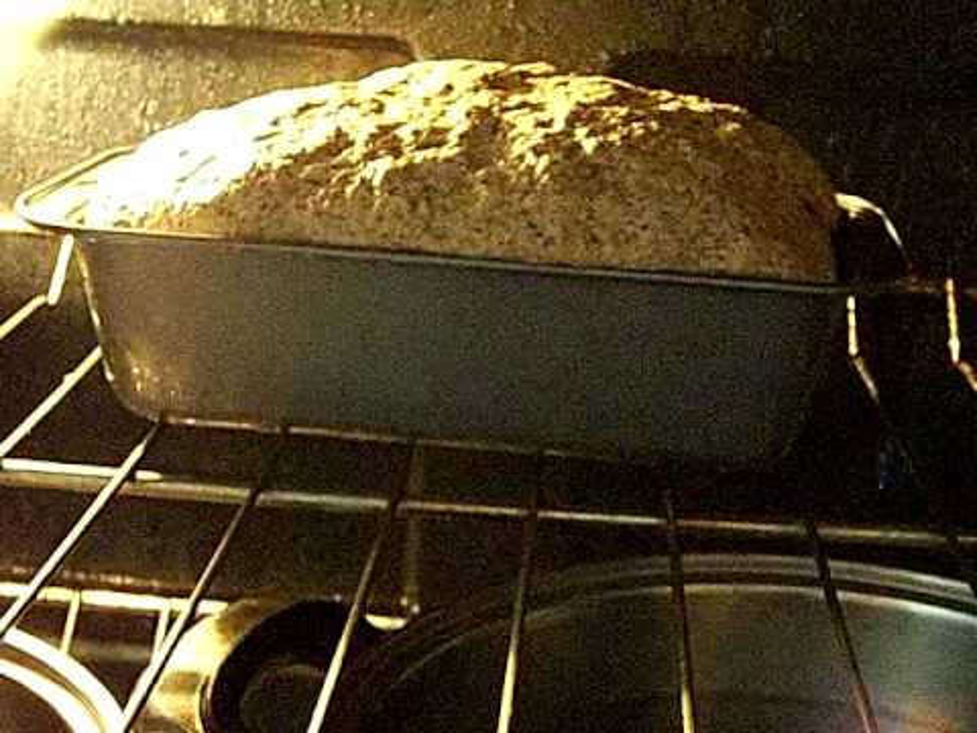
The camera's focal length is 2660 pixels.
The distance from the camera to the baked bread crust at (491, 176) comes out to 80.5 centimeters.
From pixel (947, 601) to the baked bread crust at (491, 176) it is 19.3 centimeters.
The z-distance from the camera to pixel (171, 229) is 80.5 centimeters.
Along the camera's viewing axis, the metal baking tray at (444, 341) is 80.2 centimeters out.
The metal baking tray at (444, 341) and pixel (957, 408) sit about 24.1 centimeters from each other.
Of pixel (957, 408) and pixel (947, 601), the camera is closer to pixel (947, 601).
